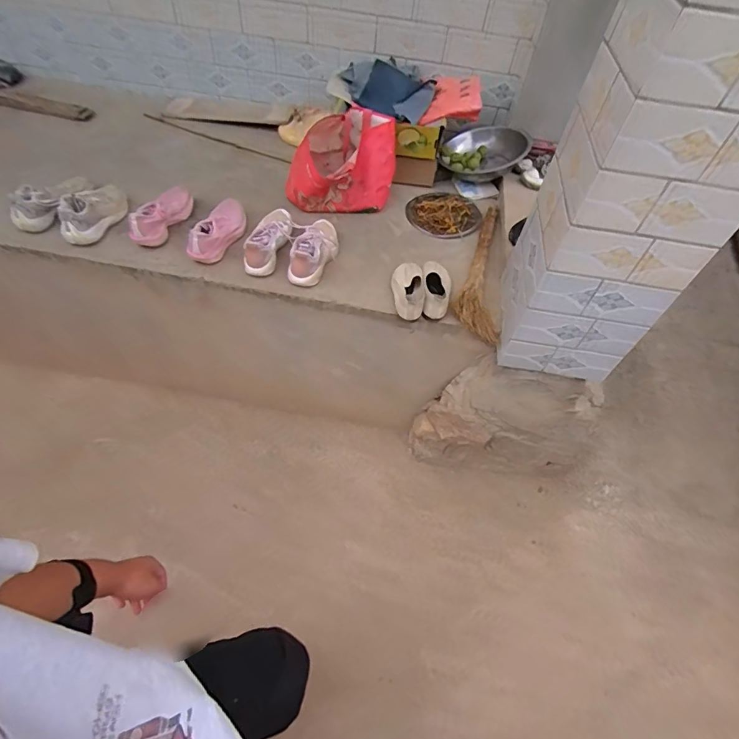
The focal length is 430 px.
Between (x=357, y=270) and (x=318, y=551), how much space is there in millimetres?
937

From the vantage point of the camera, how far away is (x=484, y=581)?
144.8cm

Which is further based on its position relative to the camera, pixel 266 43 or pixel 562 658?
pixel 266 43

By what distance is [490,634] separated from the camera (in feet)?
4.476

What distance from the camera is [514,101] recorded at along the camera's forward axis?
161.3 centimetres

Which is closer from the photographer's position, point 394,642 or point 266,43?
point 394,642

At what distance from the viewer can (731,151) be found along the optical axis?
0.731m

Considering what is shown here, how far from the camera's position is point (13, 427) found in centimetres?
155.5

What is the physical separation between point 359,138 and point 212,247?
63.9 cm

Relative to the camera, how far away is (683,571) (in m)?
1.482

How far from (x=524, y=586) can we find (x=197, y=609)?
1.048 metres

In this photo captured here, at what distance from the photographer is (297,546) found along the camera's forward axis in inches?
57.37

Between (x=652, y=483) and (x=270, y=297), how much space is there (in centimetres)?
154.5

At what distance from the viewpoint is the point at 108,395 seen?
164.1 cm

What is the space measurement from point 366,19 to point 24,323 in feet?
5.359

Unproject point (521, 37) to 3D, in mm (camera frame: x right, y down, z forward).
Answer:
(530, -1155, 1504)

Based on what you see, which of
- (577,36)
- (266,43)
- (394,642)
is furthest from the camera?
(266,43)

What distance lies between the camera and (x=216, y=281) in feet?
4.083

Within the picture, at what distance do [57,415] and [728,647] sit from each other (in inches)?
94.34

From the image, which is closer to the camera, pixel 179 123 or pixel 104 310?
pixel 104 310

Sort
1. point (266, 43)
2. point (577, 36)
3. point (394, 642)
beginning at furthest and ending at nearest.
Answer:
point (266, 43)
point (577, 36)
point (394, 642)

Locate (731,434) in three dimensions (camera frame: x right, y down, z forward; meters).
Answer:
(1.437, 0.258, 1.714)

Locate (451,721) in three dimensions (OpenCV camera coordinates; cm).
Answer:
(23.1, 99.5, 122.0)
